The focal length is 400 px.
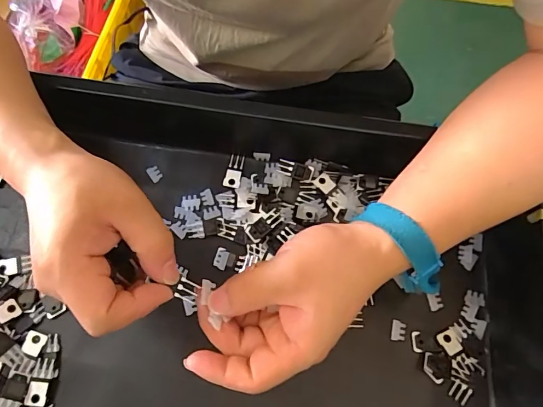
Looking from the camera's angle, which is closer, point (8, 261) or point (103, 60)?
point (8, 261)

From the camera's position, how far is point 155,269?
0.770ft

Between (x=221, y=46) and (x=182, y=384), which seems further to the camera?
(x=221, y=46)

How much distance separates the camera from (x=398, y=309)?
0.353m

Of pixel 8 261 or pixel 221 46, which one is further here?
pixel 221 46

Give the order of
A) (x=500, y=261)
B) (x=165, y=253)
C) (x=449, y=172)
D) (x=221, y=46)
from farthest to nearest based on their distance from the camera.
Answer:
(x=221, y=46)
(x=500, y=261)
(x=449, y=172)
(x=165, y=253)

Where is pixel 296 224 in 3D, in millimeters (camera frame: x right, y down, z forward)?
(22, 18, 360)

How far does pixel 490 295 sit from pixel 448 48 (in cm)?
133.4

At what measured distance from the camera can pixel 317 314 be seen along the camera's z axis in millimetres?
239

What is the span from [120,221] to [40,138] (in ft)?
0.265

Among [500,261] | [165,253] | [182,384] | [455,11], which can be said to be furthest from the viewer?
[455,11]

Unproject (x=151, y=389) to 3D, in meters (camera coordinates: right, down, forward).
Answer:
(-0.097, 0.151, 0.321)

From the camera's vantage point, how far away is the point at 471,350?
1.126 feet

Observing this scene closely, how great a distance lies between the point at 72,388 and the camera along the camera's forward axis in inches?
12.47

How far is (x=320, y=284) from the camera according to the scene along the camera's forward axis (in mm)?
239

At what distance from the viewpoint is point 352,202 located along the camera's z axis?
0.375m

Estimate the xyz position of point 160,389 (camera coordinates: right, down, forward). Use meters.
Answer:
(-0.090, 0.151, 0.322)

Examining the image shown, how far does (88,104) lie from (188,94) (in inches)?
5.68

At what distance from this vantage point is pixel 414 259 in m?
0.263

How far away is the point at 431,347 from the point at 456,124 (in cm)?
18.0

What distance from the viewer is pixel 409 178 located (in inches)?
11.31

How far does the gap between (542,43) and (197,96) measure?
0.346 meters

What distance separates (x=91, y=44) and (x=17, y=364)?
3.697 feet
